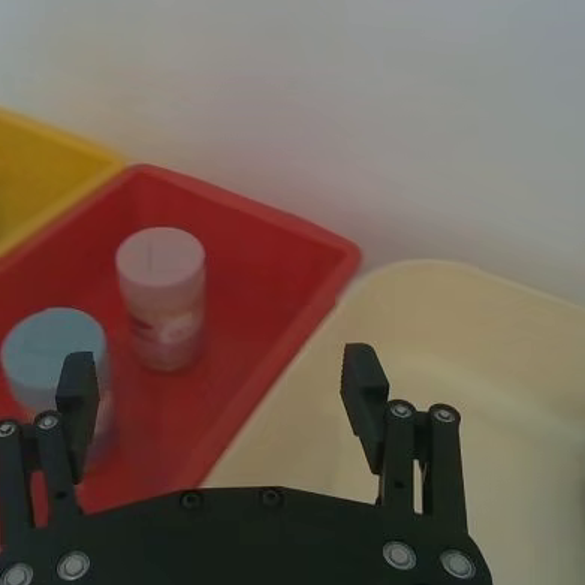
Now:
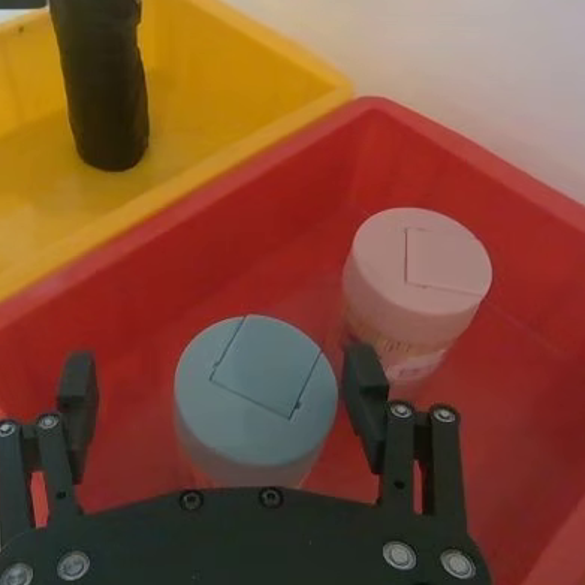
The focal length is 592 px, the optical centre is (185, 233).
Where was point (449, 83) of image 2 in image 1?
[185, 149]
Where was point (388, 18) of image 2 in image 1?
[138, 114]
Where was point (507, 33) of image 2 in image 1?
[203, 113]
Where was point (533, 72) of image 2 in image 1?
[224, 134]
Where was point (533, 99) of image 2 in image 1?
[230, 150]
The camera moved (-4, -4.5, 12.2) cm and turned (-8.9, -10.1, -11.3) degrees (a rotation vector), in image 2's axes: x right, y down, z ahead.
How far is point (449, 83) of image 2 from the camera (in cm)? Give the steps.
Same point in image 1: (185, 149)
Lens distortion: small
Without the rotation = (185, 149) rotated by (8.9, 10.1, 11.3) degrees = (319, 63)
Parallax in x = 319 - 449 = -130 px
Pixels from centre = 319 - 185 = 134 px
Depth = (focal length * move right - pixels from centre * move ahead) / parallax = (592 * (-4) - 134 * 12.2) / (-130) = (-2368 - 1634.8) / (-130) = -4002.8 / (-130) = 30.8 cm
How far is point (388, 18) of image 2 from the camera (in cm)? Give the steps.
Same point in image 1: (138, 114)
Lens distortion: small
Without the rotation = (138, 114) rotated by (8.9, 10.1, 11.3) degrees = (277, 17)
Parallax in x = 277 - 388 = -111 px
Pixels from centre = 277 - 185 = 92 px
Depth = (focal length * move right - pixels from centre * move ahead) / parallax = (592 * (-4) - 92 * 12.2) / (-111) = (-2368 - 1122.4) / (-111) = -3490.4 / (-111) = 31.4 cm
